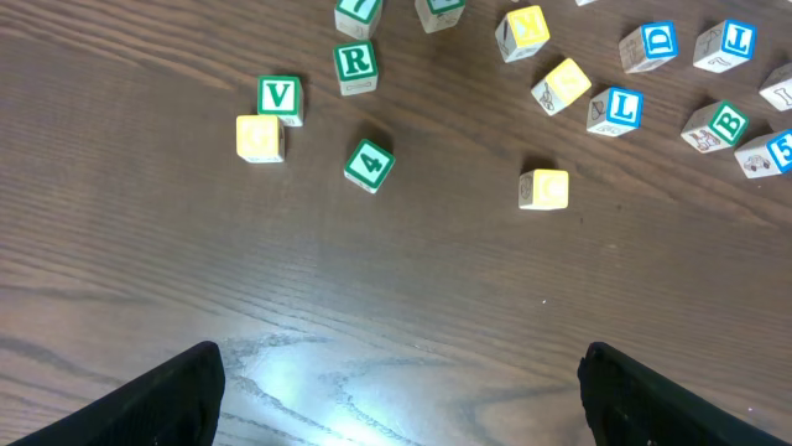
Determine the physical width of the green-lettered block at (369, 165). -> 1.1 in
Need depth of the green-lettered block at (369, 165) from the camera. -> 12.1 in
